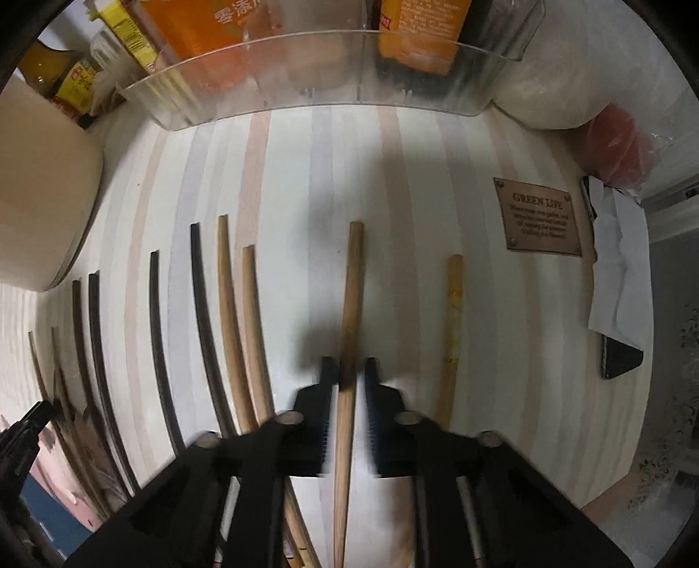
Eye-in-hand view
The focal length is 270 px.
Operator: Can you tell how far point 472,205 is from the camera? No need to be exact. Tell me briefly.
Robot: Maybe 13cm.
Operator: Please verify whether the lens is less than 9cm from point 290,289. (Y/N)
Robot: N
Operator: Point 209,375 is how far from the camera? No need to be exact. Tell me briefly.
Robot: Somewhere near 12cm.
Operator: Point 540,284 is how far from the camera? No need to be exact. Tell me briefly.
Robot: About 13cm from the camera.
